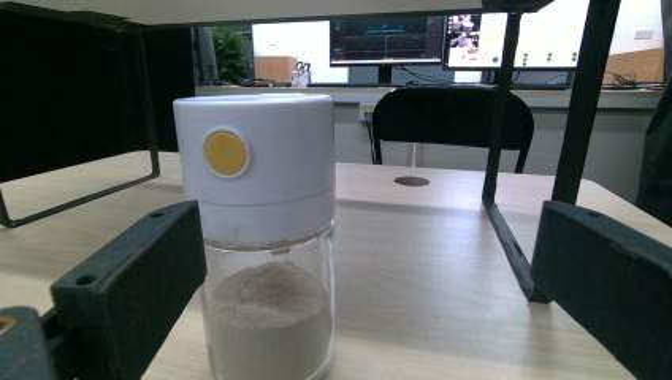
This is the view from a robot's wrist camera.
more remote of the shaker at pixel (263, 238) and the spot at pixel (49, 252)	spot at pixel (49, 252)
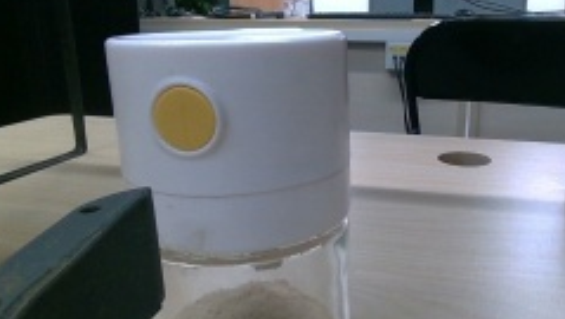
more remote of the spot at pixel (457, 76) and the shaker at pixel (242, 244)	spot at pixel (457, 76)
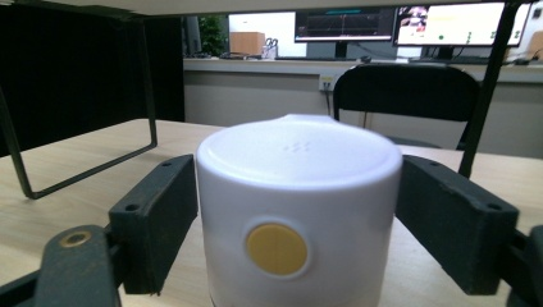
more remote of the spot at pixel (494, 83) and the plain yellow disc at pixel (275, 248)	spot at pixel (494, 83)
